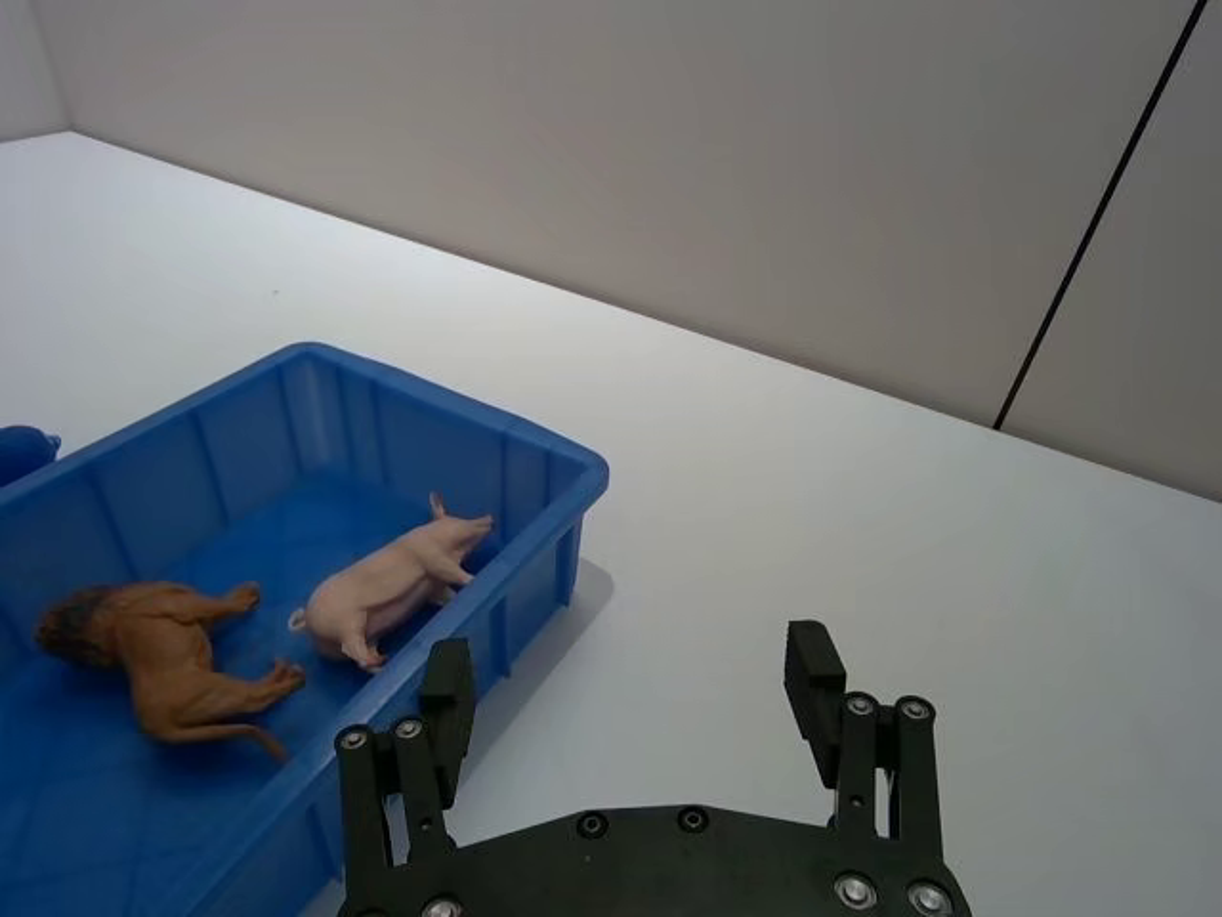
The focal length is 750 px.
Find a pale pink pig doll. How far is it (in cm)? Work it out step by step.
Pixel: (371, 597)
Opposite edges: (322, 653), (460, 518)
Size in pixels = √((460 − 322)² + (653 − 518)²) = 193 px
Physical size ≈ 8.1 cm
Depth = focal length × physical size ÷ size in pixels = 750 × 8.1 ÷ 193 = 31.5 cm
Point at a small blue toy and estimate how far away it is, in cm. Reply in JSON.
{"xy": [35, 444], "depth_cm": 34.1}
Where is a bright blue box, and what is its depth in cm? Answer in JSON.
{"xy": [302, 459], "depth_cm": 38.6}
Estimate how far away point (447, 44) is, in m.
0.556
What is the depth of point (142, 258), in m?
0.580
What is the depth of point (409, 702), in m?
0.231
